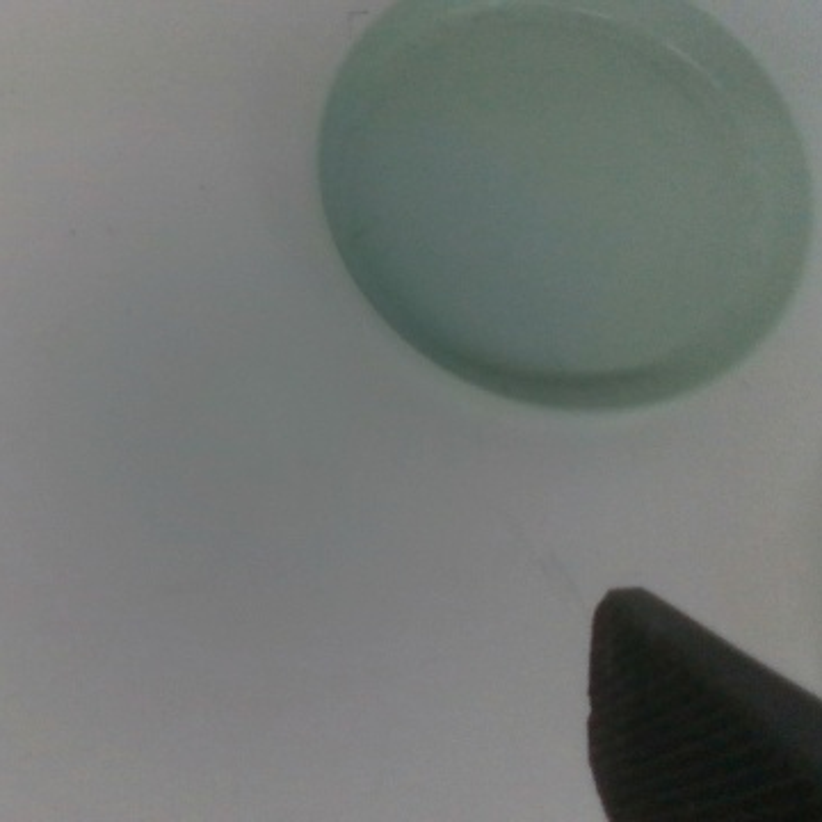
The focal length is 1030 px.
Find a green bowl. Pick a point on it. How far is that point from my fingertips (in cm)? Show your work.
Where the fingertips would meet: at (294, 664), depth ≈ 11.9 cm
Green bowl: at (565, 195), depth ≈ 40.2 cm
Forward = object depth − fingertip depth = 40.2 − 11.9 = 28.3 cm
Right of the fingertips ≈ 11.4 cm
Down from the fingertips ≈ -11.5 cm
Distance = √(forward² + right² + down²) = √(28.3² + 11.4² + (-11.5)²) = 32.6 cm
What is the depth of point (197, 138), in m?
0.41
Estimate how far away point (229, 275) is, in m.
0.39
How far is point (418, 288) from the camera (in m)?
0.39
